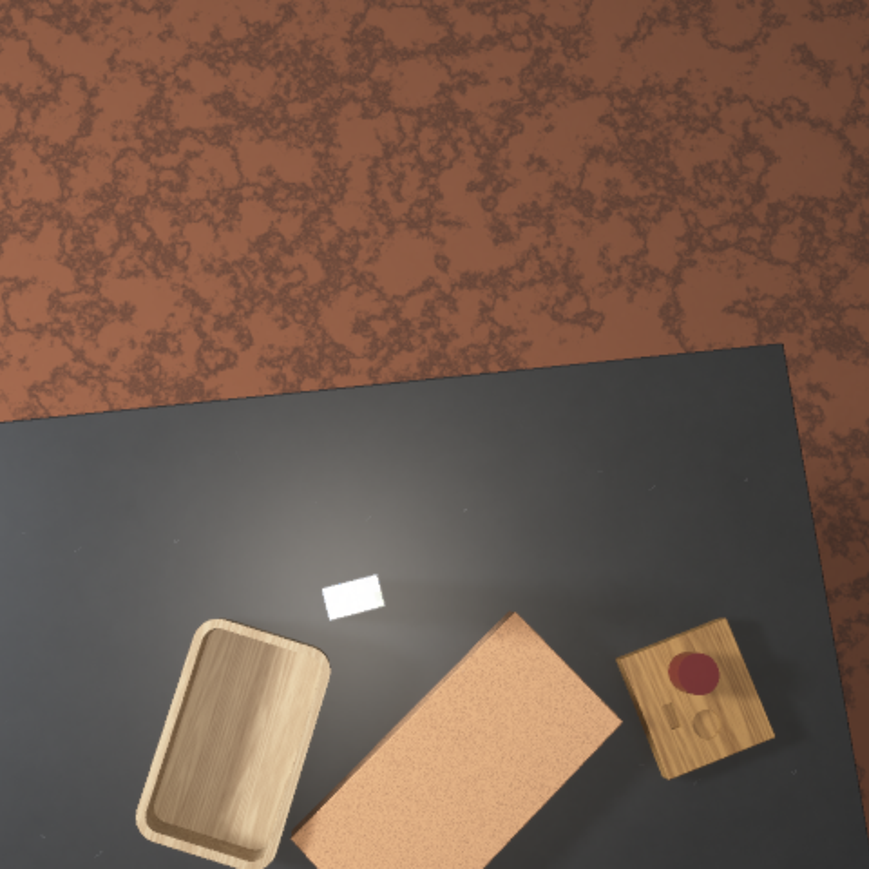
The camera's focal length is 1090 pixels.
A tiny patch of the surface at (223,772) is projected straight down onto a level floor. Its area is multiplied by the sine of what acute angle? ~90°.
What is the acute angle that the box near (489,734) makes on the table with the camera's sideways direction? ~45°.
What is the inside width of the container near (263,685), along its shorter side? ~0.09 m.
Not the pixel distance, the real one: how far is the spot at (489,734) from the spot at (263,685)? ~0.18 m.
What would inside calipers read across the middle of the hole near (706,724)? ~0.02 m.
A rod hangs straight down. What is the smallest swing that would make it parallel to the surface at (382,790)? ~90°.
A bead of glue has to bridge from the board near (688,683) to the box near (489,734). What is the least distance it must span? ~0.02 m.
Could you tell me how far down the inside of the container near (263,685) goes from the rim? ~0.04 m.
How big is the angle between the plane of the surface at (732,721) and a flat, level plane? ~0°.
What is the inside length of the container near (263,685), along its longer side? ~0.15 m.
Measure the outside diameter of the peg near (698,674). ~0.03 m.
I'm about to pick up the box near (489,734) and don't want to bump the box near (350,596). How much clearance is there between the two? ~0.08 m.
